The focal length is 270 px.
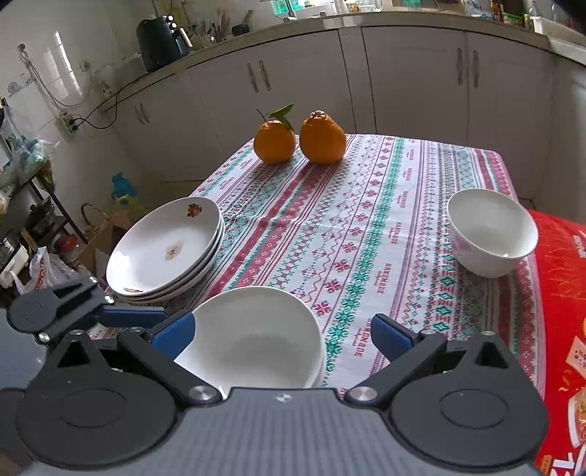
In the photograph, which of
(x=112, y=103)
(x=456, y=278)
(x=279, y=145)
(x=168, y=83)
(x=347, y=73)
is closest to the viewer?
(x=456, y=278)

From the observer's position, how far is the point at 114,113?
4.483 ft

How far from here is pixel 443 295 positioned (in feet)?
0.76

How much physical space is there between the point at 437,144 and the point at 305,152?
259mm

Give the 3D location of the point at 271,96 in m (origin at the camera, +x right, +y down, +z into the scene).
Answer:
(-0.050, -0.659, 1.026)

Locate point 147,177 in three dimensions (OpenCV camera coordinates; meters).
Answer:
(-0.988, -0.542, 1.753)

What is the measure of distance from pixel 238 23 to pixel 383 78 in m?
0.99

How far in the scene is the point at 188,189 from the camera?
166.5 cm

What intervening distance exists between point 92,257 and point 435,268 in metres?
1.19

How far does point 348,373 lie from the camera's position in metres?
0.21

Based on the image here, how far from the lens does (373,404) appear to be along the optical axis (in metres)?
0.05

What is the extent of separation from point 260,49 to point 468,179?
947mm

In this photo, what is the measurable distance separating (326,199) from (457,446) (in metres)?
0.37

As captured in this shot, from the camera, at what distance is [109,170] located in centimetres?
149.4

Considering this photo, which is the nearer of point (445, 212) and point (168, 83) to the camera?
point (445, 212)

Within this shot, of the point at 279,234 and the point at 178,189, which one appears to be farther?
the point at 178,189

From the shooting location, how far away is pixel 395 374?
0.210ft

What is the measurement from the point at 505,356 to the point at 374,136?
0.52 metres

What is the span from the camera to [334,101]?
949 mm

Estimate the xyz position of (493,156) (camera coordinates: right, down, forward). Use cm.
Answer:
(39.1, -17.8, 37.4)

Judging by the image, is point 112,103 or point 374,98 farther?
point 112,103

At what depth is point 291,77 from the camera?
0.93 metres

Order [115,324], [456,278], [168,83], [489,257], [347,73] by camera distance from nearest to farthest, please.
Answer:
1. [115,324]
2. [489,257]
3. [456,278]
4. [347,73]
5. [168,83]
